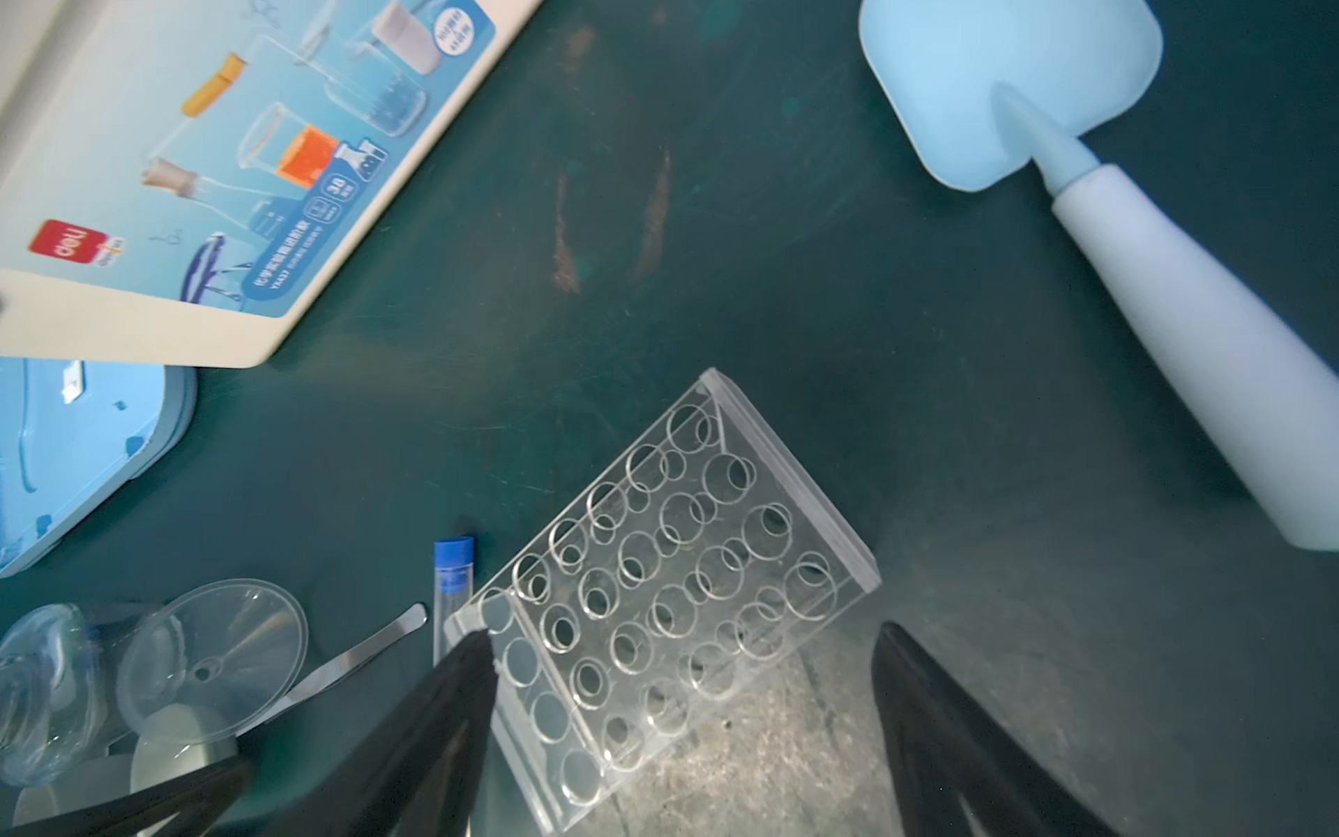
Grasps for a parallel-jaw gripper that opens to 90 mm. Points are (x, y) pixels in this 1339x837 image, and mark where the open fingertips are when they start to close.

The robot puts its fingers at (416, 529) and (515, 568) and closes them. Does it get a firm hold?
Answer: Yes

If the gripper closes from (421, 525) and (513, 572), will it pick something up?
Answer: Yes

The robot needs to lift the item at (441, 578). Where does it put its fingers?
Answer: [[450, 522], [464, 619]]

